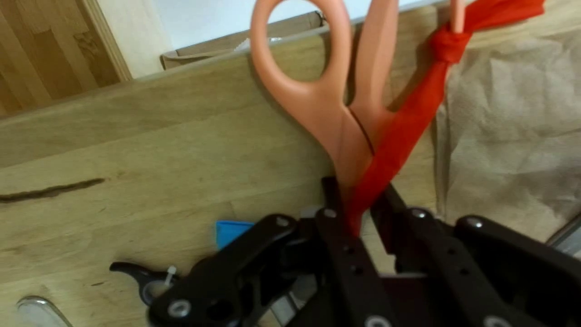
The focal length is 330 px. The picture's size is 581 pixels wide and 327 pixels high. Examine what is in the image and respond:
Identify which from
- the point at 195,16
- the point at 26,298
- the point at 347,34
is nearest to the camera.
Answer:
the point at 347,34

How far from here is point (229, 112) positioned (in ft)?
0.509

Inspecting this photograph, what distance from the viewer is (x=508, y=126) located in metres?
0.154

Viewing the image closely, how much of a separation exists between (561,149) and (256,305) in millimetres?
158

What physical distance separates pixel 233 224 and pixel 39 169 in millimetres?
102

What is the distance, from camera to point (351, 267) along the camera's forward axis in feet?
0.296

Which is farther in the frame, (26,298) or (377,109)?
(26,298)

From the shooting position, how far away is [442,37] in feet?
0.441

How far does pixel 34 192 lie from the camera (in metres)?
0.177

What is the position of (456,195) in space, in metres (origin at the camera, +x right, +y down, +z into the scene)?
(0.084, 0.016, 0.172)

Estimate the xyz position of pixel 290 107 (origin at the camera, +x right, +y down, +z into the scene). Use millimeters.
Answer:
(-1, -26, 148)

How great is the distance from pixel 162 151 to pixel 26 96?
4.148ft

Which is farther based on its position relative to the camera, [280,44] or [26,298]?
[26,298]

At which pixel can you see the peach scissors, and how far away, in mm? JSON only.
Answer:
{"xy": [320, 109], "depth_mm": 148}

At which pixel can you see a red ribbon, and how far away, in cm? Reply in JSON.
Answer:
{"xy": [404, 131], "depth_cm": 14.6}

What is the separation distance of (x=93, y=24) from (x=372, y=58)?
0.660 feet

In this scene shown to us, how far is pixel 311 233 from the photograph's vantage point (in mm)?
123

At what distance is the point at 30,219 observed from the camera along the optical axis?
18.5 centimetres

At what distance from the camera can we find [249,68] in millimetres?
146
